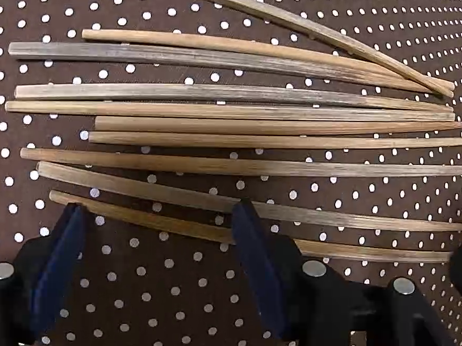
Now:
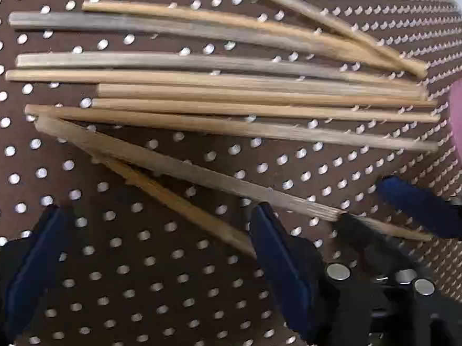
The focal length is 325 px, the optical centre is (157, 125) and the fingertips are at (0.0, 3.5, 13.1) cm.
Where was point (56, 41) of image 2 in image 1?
[56, 71]
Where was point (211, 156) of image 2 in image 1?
[214, 192]
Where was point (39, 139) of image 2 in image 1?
[37, 171]
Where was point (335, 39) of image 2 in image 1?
[353, 61]
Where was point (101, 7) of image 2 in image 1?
[102, 35]
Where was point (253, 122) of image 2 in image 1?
[262, 156]
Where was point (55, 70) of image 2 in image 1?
[52, 102]
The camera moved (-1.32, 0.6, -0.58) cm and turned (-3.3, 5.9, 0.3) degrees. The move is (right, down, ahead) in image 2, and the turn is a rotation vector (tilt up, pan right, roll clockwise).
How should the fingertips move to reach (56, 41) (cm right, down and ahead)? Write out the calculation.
Same point in image 1: (56, 71)
Lens distortion: small
Corrected for the turn = (56, 71) rotated by (3.3, -5.9, -0.3) degrees = (16, 50)
Shift in x = 16 - 56 = -40 px
Pixels from centre = 16 - 157 = -141 px
Depth = (focal length * move right - pixels from centre * move ahead) / shift = (325 * (-1.32) - (-141) * (-0.58)) / (-40) = (-429 - 81.78) / (-40) = -510.78 / (-40) = 12.8 cm
Right of the camera ~ -4.2 cm
Down from the camera ~ -3.5 cm
From the fingertips = (right, down, depth) - fingertips = (-4.2, -3.5, 12.8) - (0.0, 3.5, 13.1) = (-4.2, -7.0, -0.3) cm
Between the fingers? no
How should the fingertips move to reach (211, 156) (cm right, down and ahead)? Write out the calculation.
Same point in image 1: (214, 192)
Lens distortion: small
Corrected for the turn = (214, 192) rotated by (3.3, -5.9, -0.3) degrees = (180, 172)
Shift in x = 180 - 211 = -31 px
Pixels from centre = 180 - 157 = 23 px
Depth = (focal length * move right - pixels from centre * move ahead) / shift = (325 * (-1.32) - 23 * (-0.58)) / (-31) = (-429 - (-13.34)) / (-31) = -415.66 / (-31) = 13.4 cm
Right of the camera = (x - centre x) * depth / focal length = (211 - 157) * 13.4 / 325 = 2.2 cm
Down from the camera = (y - centre y) * depth / focal length = (156 - 125) * 13.4 / 325 = 1.3 cm
From the fingertips = (right, down, depth) - fingertips = (2.2, 1.3, 13.4) - (0.0, 3.5, 13.1) = (2.2, -2.2, 0.3) cm
Between the fingers? no
